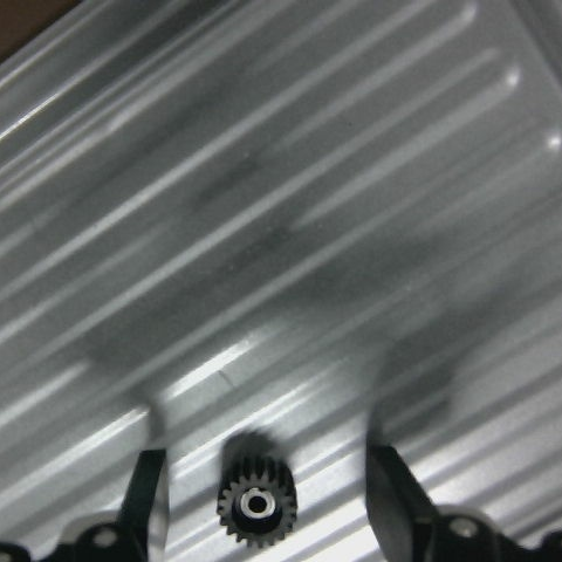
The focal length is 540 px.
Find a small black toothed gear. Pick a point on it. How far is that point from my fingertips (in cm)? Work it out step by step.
Where the fingertips would meet: pixel (266, 477), depth ≈ 16.0 cm
Small black toothed gear: pixel (255, 492), depth ≈ 15.3 cm
Forward = object depth − fingertip depth = 15.3 − 16.0 = -0.7 cm
Right of the fingertips ≈ -0.3 cm
Down from the fingertips ≈ 0.2 cm
Distance = √(forward² + right² + down²) = √((-0.7)² + (-0.3)² + 0.2²) = 0.8 cm
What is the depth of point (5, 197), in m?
0.155
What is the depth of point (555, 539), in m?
0.103
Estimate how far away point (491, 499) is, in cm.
15.4
